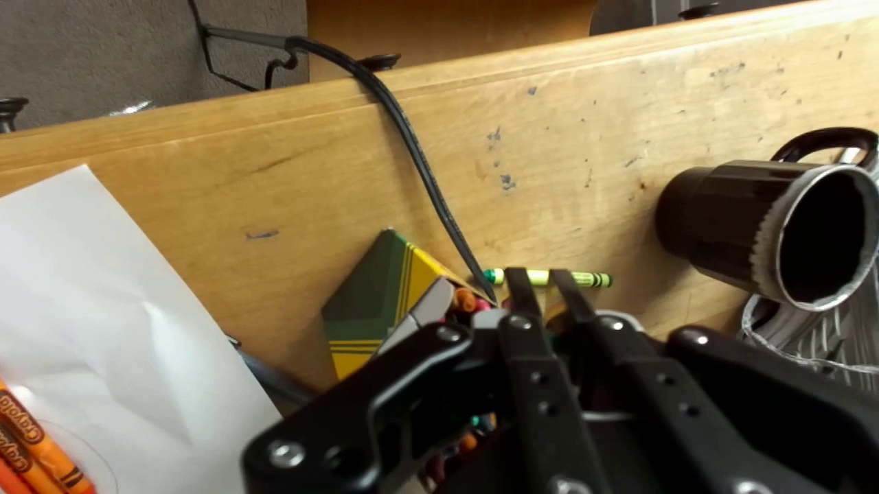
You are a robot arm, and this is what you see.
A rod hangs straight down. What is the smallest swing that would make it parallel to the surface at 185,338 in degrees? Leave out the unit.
72
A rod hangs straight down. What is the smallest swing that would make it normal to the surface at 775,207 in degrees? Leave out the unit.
89
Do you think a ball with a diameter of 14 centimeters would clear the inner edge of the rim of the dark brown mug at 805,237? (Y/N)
N
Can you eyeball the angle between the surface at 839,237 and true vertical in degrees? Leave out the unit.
1
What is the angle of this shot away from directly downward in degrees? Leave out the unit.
23
